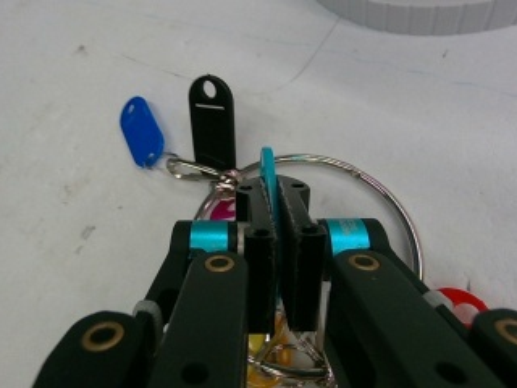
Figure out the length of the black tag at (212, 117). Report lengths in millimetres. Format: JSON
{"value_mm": 40}
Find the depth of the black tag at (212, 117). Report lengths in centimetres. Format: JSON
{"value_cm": 14}
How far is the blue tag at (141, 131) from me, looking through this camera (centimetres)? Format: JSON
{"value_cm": 18}
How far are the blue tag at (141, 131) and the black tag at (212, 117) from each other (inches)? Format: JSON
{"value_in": 2}
